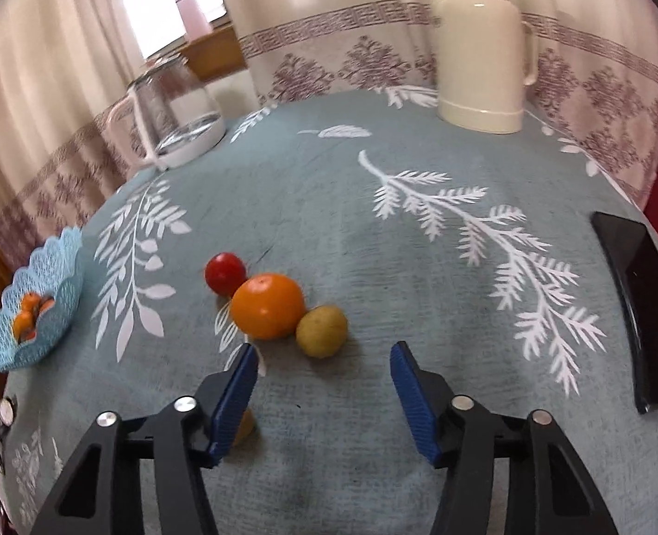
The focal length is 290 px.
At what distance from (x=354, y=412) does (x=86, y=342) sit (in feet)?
0.827

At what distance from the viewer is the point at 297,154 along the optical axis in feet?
1.024

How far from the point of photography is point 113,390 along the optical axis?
151 mm

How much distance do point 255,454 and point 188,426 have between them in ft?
0.231

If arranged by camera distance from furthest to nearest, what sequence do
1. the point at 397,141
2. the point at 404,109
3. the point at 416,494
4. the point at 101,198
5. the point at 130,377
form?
the point at 101,198, the point at 404,109, the point at 397,141, the point at 130,377, the point at 416,494

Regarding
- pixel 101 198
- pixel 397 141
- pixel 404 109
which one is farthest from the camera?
pixel 101 198

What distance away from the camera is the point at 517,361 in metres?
0.117

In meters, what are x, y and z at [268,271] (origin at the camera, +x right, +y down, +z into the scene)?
(-0.043, 0.003, 0.200)

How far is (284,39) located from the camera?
42.8 cm

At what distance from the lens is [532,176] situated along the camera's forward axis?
0.689 ft

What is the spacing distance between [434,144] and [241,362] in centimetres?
28.4

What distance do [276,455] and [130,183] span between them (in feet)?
1.763

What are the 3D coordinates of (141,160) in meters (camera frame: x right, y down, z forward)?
(-0.324, -0.189, 0.392)

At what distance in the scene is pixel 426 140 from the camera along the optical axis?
0.281 metres

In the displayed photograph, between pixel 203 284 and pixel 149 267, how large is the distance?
0.084m

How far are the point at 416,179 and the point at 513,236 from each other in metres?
0.099

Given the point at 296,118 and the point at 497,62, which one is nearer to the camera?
the point at 497,62

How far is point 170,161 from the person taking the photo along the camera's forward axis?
41.6 centimetres

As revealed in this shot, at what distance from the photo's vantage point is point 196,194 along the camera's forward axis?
0.311 meters

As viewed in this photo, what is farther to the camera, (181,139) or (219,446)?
(181,139)

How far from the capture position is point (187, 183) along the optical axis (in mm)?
343

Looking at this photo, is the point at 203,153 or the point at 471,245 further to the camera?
the point at 203,153

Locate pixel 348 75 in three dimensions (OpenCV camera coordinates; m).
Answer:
(0.042, -0.393, 0.487)
